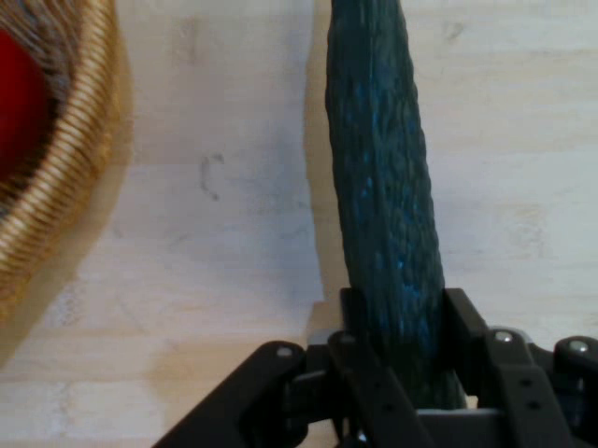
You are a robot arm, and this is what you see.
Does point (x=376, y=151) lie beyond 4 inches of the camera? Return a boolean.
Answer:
true
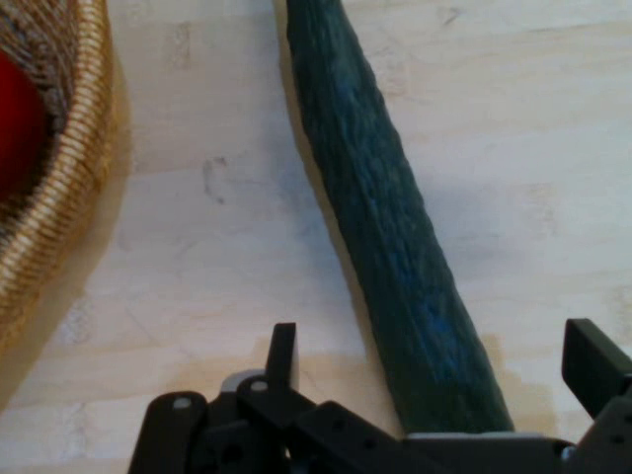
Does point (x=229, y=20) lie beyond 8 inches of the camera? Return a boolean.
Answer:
true
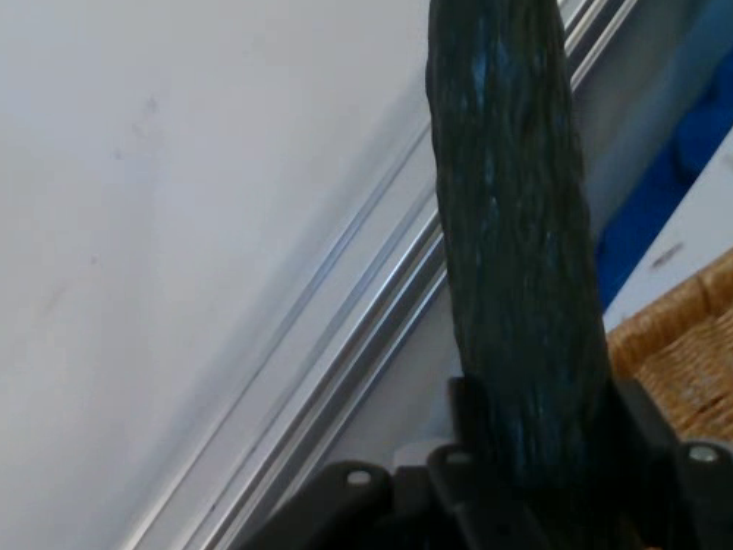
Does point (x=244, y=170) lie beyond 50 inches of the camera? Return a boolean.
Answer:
false
